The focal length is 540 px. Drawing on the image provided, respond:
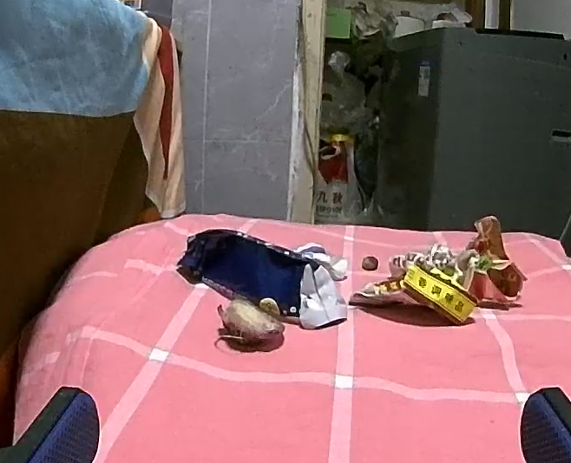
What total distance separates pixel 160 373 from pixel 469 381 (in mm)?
176

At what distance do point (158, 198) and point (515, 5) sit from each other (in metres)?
1.759

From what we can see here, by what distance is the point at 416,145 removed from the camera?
144.1 centimetres

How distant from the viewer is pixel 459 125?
1.300 m

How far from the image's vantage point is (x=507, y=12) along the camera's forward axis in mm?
1901

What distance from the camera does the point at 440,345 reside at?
323 millimetres

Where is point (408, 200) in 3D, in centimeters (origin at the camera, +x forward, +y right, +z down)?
(150.8, 35.3, -9.0)

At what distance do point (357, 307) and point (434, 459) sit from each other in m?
0.152

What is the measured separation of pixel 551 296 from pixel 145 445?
0.338m

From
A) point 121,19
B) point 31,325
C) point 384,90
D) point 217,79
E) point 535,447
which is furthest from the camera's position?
point 384,90

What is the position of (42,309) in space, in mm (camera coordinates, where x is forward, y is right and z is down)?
(354, -175, 56)

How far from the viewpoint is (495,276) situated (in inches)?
15.52

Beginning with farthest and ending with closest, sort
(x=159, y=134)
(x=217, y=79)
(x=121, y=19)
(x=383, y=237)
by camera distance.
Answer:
(x=217, y=79) → (x=159, y=134) → (x=383, y=237) → (x=121, y=19)

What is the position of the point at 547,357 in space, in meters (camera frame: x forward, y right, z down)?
(0.308, 0.169, 0.081)

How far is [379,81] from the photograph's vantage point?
1.767 m

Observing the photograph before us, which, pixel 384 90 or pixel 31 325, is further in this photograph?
pixel 384 90

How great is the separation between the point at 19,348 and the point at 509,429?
316mm

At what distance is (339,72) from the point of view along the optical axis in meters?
1.878

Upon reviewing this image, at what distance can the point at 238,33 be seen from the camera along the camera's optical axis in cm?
89.2

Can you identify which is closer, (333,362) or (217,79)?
(333,362)

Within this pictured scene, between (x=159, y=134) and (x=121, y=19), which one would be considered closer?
(x=121, y=19)

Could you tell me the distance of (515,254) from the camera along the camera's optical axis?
521 millimetres

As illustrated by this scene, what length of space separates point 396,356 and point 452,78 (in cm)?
112.4
